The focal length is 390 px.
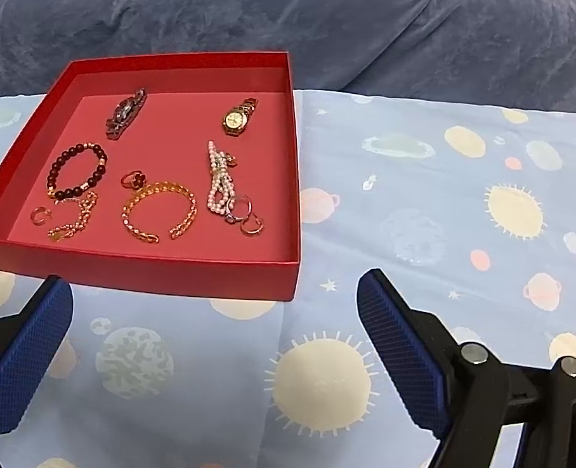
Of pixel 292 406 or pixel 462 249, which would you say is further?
pixel 462 249

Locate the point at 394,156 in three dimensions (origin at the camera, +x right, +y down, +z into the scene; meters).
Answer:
(0.098, -0.067, 0.341)

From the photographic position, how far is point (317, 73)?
76.1cm

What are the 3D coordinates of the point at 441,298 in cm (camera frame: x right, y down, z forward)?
(11.2, 4.9, 26.5)

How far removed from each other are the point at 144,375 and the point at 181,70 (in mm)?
296

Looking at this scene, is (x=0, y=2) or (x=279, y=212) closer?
(x=279, y=212)

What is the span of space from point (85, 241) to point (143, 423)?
0.15m

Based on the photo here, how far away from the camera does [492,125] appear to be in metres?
0.38

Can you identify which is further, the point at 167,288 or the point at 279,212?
the point at 279,212

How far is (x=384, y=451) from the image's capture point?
20.5cm

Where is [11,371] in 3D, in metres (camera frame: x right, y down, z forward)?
(-0.059, 0.035, 0.068)

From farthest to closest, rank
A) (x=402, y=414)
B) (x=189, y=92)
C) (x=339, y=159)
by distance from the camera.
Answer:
(x=189, y=92), (x=339, y=159), (x=402, y=414)

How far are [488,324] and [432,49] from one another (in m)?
0.68

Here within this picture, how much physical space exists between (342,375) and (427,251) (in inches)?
4.49

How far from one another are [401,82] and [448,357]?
31.47 inches

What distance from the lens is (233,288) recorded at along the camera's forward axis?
245 millimetres

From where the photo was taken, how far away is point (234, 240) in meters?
0.29

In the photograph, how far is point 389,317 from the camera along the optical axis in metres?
0.10

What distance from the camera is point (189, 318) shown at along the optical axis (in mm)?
249

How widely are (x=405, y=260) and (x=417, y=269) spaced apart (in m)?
0.01

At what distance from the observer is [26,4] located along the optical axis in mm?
632

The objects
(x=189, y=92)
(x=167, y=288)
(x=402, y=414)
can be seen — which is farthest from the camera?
(x=189, y=92)

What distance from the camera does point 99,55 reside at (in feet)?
2.40
